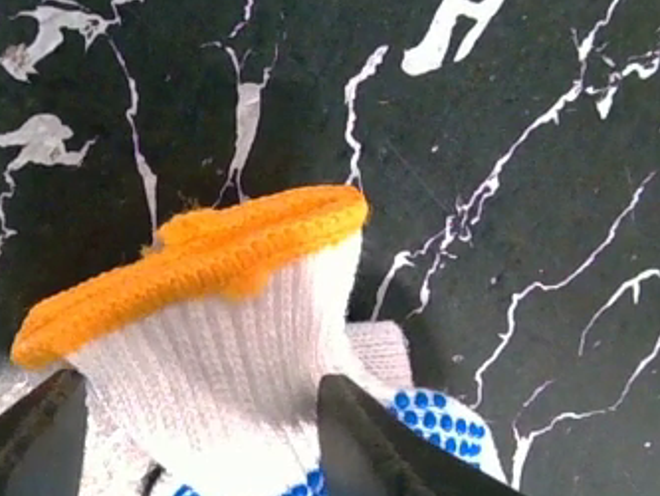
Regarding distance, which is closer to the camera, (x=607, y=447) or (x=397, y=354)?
(x=397, y=354)

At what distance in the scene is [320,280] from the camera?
5.43 inches

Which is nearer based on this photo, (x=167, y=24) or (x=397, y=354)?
(x=167, y=24)

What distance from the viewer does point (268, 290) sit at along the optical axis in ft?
0.440

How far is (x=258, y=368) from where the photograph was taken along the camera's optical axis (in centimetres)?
13.9

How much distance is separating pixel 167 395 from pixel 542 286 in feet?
0.318

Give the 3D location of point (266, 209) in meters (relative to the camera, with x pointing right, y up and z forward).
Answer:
(-0.011, 0.007, 0.137)

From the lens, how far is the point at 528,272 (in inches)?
7.44

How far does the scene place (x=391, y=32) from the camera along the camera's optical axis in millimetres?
158

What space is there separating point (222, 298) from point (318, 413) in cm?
3.1

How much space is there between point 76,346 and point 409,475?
0.214ft

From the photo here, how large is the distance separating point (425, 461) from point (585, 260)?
10.8cm

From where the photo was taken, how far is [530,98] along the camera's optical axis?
0.574ft

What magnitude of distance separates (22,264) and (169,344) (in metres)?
0.035

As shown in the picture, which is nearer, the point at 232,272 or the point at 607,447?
the point at 232,272

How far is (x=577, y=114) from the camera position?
18.1 centimetres

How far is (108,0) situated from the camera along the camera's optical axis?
0.135 meters

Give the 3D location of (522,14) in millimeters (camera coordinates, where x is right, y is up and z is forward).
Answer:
(38, 47, 168)

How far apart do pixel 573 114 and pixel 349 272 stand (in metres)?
0.069

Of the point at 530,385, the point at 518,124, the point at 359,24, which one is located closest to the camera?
the point at 359,24

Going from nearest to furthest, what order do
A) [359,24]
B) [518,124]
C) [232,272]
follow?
[232,272] → [359,24] → [518,124]

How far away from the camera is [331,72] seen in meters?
0.156

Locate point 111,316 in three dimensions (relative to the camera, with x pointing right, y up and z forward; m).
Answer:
(-0.037, -0.012, 0.130)
